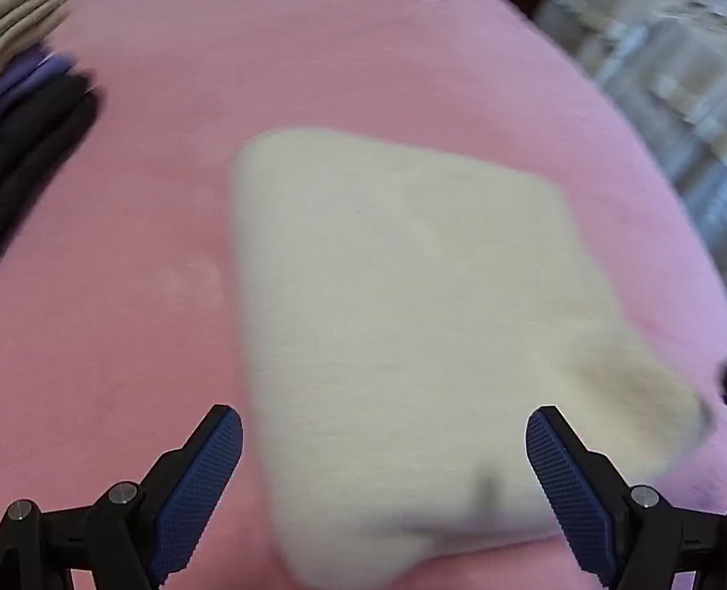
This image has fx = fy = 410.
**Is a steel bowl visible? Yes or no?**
no

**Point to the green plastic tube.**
There isn't a green plastic tube in this view.

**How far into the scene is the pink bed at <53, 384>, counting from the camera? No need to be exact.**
The pink bed at <53, 384> appears at a camera distance of 23 centimeters.

